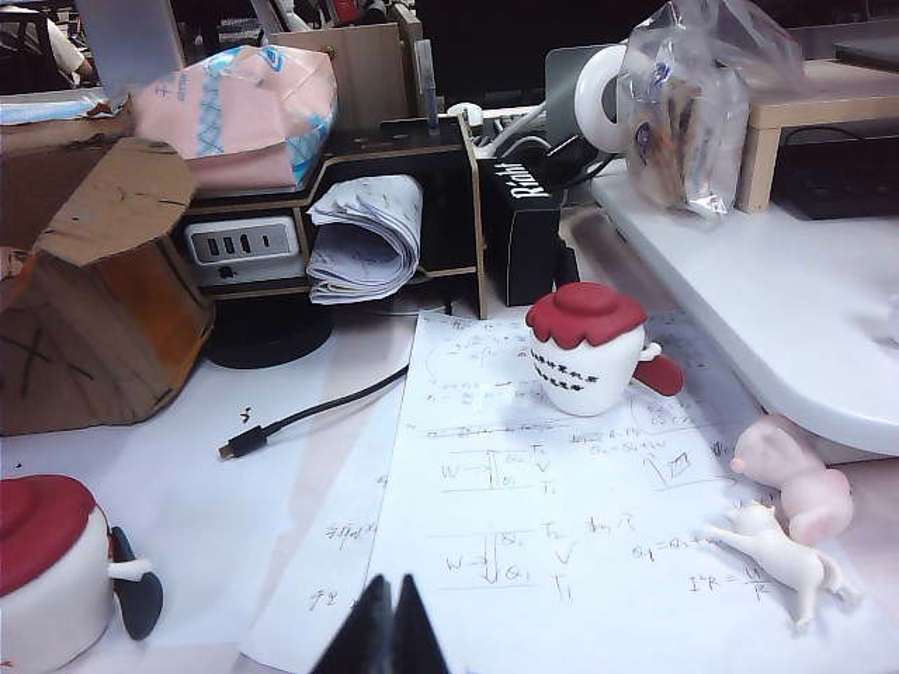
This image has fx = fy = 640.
Operator: Which way is the box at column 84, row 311 from the gripper, left or right?
A: right
B: left
Robot: B: left
Operator: gripper pushed 20 cm where it points... still short of the box?
A: Yes
B: No
Robot: A: Yes
